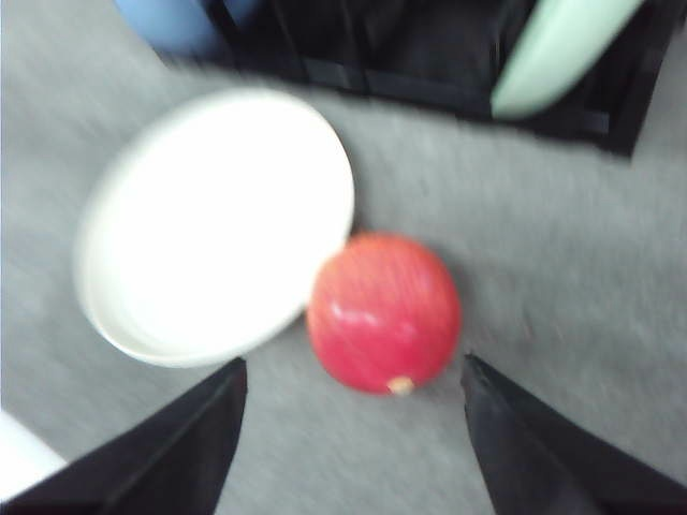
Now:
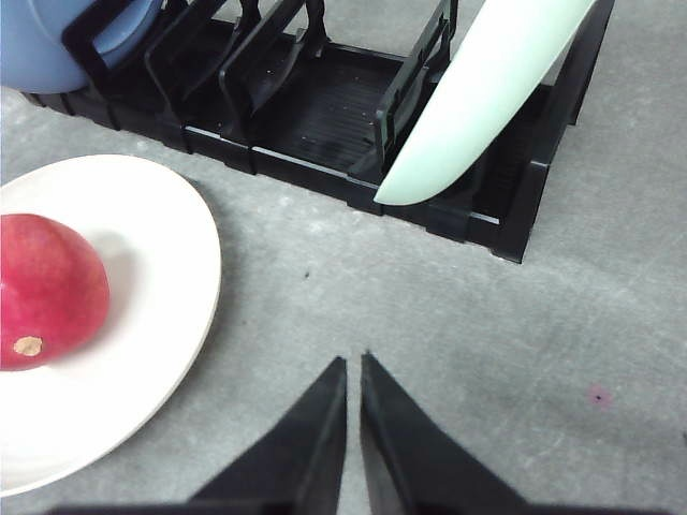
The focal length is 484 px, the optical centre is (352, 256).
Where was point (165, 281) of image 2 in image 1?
[304, 204]
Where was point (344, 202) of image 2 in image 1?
[453, 125]
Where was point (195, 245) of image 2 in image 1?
[326, 172]
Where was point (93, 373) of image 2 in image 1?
[258, 279]
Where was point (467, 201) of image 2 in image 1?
[579, 107]
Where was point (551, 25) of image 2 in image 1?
out of view
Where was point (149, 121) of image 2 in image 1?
[274, 70]
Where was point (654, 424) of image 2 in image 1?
out of view
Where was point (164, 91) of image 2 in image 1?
[291, 39]
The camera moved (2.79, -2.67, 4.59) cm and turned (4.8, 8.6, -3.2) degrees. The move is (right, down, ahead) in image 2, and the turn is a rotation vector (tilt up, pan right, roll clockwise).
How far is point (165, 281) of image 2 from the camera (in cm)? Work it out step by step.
Same point in image 1: (304, 204)
Lens distortion: small
Corrected for the turn = (304, 204) rotated by (-4.8, -8.6, 3.2) degrees = (231, 239)
Disparity in x = 231 − 165 = 66 px
Pixels from centre = 231 − 352 = -121 px
Depth = (focal length × move right − pixels from centre × move ahead) ÷ disparity = (484 × 2.79 − (-121) × 4.59) ÷ 66 = (1350.36 − (-555.39)) ÷ 66 = 1905.75 ÷ 66 = 28.9 cm
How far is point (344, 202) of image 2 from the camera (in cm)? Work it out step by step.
Same point in image 1: (453, 125)
Lens distortion: small
Corrected for the turn = (453, 125) rotated by (-4.8, -8.6, 3.2) degrees = (384, 173)
Disparity in x = 384 − 344 = 40 px
Pixels from centre = 384 − 352 = 32 px
Depth = (focal length × move right − pixels from centre × move ahead) ÷ disparity = (484 × 2.79 − 32 × 4.59) ÷ 40 = (1350.36 − 146.88) ÷ 40 = 1203.48 ÷ 40 = 30.1 cm
